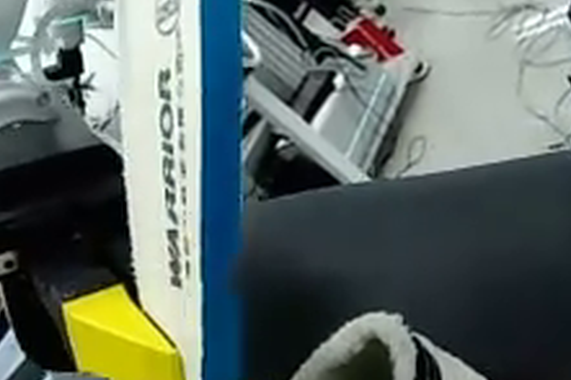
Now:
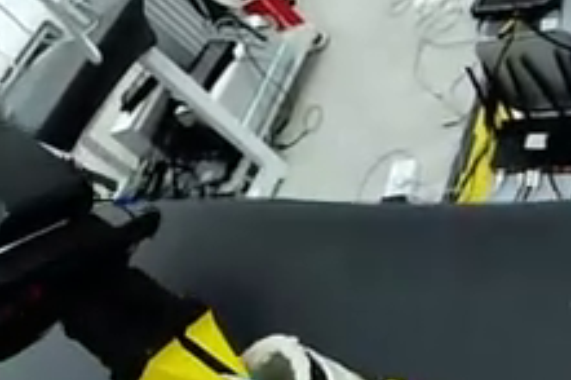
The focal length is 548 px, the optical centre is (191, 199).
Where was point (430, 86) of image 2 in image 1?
[534, 108]
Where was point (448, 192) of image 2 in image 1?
hidden
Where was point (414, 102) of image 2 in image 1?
[519, 125]
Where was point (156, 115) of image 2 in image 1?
[258, 151]
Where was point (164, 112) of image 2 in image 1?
[266, 147]
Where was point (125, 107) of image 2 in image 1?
hidden
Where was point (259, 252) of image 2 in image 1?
[336, 240]
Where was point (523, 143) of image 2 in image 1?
out of view
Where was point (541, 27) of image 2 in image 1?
out of view
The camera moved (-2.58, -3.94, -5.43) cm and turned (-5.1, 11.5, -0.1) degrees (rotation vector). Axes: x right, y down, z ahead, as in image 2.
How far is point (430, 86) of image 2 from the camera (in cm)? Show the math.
Match in image 1: (534, 108)
Lens distortion: too large to triangulate
Estimated depth ≈ 149.2 cm
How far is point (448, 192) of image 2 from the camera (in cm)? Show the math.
Match in image 1: hidden, so can't triangulate
Estimated depth ≈ 120.9 cm
